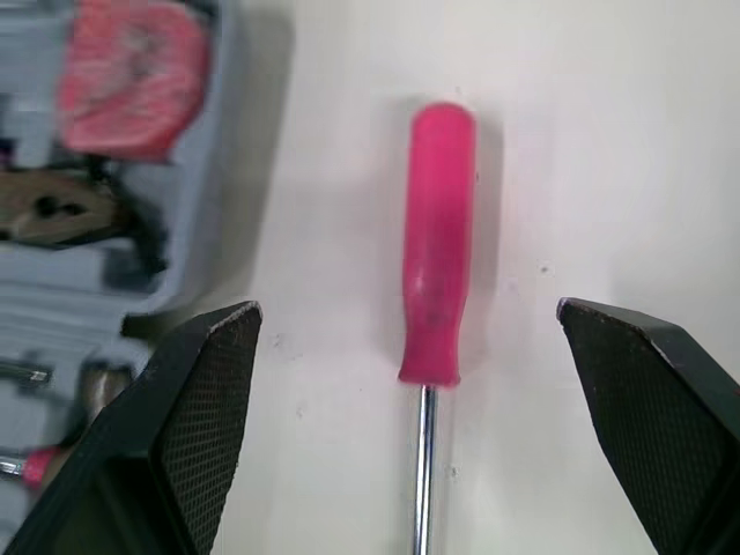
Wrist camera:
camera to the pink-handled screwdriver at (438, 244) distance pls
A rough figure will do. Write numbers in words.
thirteen centimetres
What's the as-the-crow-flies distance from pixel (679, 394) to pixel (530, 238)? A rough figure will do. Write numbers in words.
eight centimetres
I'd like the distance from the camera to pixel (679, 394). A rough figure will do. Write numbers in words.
six centimetres
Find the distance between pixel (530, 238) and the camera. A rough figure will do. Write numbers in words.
fourteen centimetres
